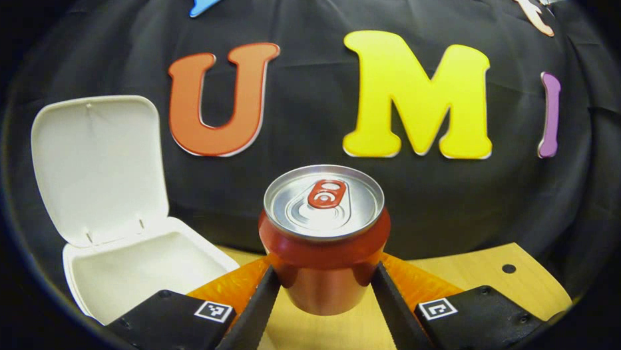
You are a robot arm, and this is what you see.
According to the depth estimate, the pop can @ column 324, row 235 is 75 millimetres from the camera.
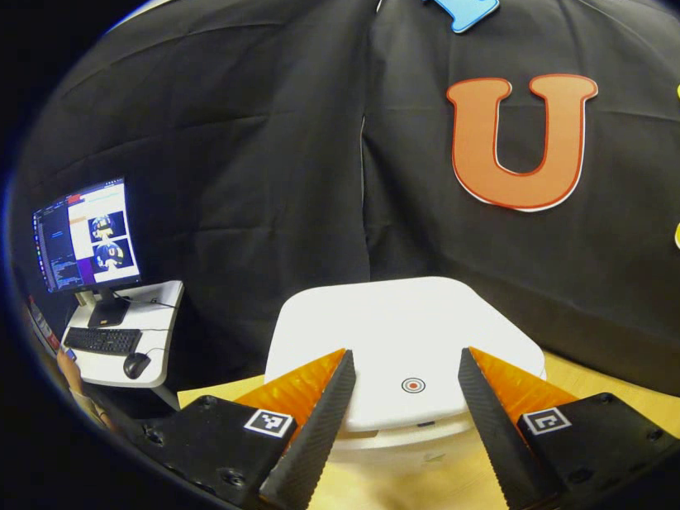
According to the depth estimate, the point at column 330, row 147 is 638 millimetres from the camera.
